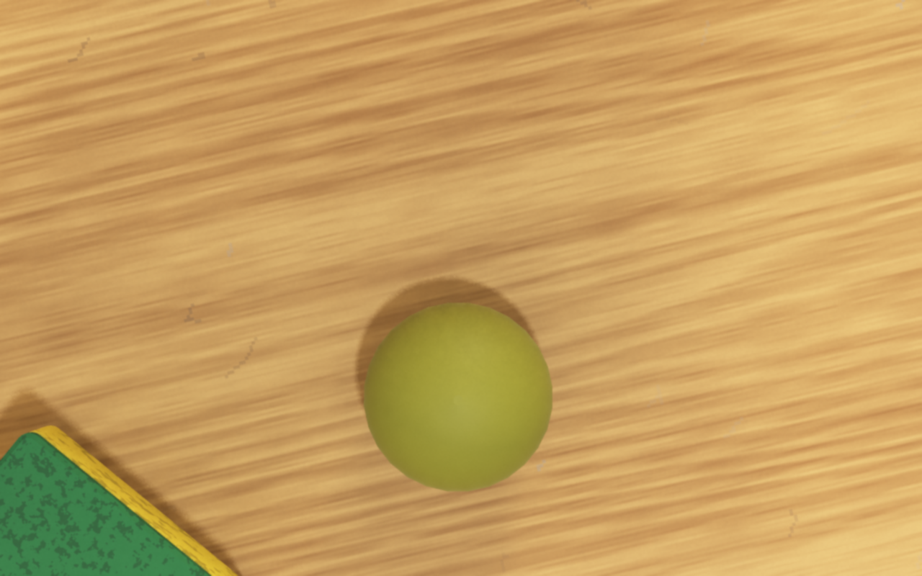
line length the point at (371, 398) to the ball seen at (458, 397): 2.2 centimetres
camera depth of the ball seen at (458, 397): 63.2 centimetres
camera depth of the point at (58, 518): 63.6 centimetres
